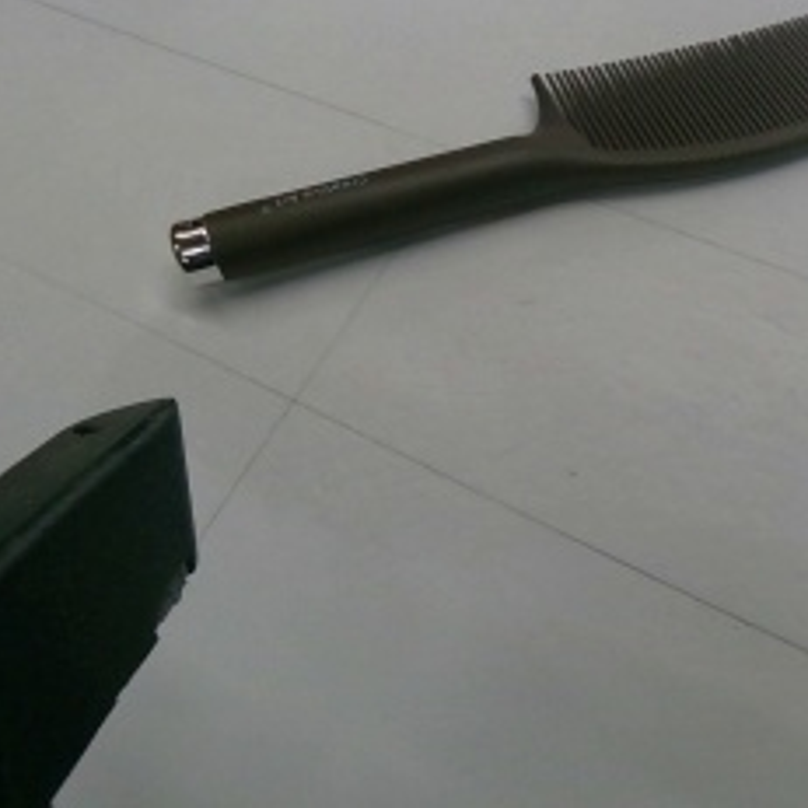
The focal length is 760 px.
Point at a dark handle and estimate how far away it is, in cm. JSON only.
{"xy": [358, 215], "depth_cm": 20.5}
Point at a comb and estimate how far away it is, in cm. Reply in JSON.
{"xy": [694, 113], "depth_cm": 22.5}
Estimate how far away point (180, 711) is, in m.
0.168
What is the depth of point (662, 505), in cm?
18.1
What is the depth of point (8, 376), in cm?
20.7
